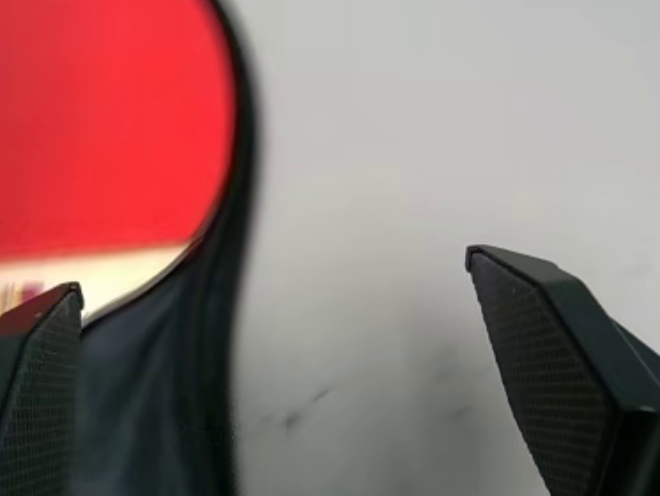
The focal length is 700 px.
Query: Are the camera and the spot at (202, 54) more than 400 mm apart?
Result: no
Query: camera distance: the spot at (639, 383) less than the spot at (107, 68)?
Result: yes
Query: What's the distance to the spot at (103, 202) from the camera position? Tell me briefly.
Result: Roughly 214 mm.
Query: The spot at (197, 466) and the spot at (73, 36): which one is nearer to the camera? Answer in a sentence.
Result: The spot at (197, 466) is closer.
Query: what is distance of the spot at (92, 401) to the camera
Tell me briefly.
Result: Roughly 197 mm.
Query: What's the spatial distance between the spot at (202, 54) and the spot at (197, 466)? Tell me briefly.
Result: 138 mm
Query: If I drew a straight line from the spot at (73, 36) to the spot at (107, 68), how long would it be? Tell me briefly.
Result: 17 mm or so.
